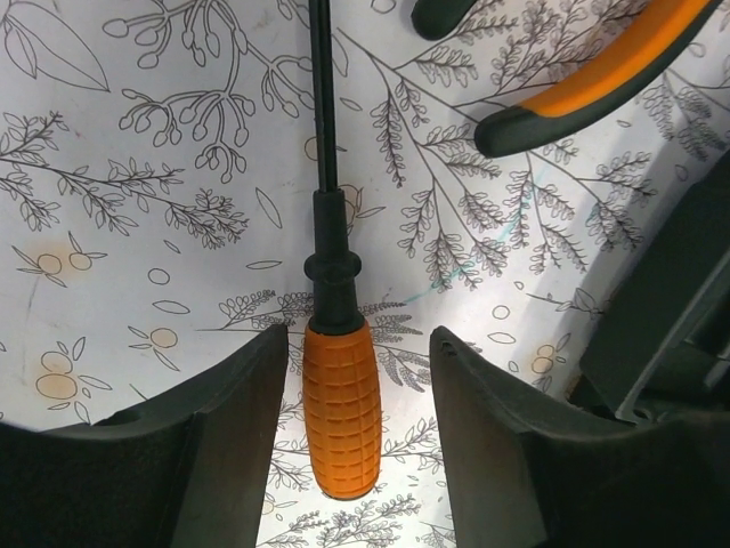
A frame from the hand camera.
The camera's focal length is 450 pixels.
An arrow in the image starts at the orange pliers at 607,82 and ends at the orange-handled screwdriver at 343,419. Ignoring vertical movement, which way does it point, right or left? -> Left.
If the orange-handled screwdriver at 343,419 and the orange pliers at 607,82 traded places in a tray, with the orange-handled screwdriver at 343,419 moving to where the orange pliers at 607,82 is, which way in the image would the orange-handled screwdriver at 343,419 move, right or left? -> Right.
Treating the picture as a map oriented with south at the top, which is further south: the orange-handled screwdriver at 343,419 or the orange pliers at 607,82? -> The orange pliers.
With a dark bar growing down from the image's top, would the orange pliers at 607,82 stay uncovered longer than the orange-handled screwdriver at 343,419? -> No.
